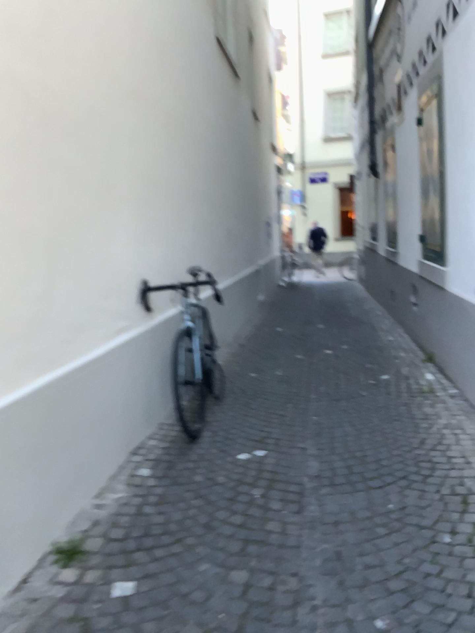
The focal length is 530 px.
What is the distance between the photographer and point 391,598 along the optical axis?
184cm

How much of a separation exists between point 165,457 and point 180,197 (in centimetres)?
228

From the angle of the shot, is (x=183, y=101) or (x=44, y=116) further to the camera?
(x=183, y=101)

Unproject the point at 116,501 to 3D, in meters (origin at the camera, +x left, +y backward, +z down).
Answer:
(0.57, -2.51, 0.91)

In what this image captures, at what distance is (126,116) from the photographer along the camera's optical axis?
3.22 meters

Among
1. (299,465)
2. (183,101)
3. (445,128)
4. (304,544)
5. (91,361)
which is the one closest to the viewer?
(304,544)

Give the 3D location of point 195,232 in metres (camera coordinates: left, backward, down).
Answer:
(0.38, -4.89, -0.71)

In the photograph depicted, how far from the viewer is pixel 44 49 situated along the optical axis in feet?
7.46

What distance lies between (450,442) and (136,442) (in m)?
1.83

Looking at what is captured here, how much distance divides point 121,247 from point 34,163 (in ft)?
3.29

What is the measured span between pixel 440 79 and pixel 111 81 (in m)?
2.50

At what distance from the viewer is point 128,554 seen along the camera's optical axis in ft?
6.95

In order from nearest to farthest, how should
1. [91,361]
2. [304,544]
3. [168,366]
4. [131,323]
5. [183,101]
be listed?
[304,544] → [91,361] → [131,323] → [168,366] → [183,101]

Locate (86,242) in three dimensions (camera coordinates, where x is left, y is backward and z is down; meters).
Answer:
(0.75, -2.67, -0.34)

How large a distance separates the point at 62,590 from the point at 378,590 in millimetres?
1126

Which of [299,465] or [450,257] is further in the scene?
[450,257]

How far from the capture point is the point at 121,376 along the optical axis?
9.82 ft

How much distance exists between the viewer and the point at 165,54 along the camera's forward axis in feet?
13.3

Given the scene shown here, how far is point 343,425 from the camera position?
3.49 m

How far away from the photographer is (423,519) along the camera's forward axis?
7.54 feet

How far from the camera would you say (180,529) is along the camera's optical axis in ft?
7.55

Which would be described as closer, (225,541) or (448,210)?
(225,541)

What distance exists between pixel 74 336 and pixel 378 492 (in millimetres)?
1639
